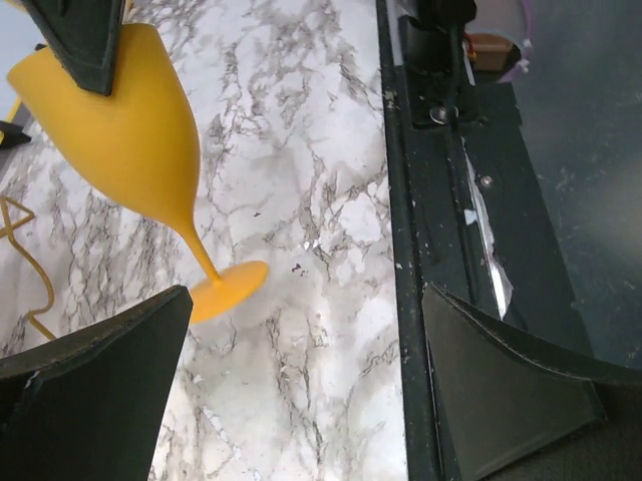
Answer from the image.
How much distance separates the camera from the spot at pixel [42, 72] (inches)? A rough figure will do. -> 8
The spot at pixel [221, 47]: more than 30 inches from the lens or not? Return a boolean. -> False
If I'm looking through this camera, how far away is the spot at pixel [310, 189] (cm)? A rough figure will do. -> 42
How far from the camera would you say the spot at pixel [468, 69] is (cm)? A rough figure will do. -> 46
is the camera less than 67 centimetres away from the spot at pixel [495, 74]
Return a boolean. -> True
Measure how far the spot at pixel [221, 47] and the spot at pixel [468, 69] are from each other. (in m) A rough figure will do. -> 0.35
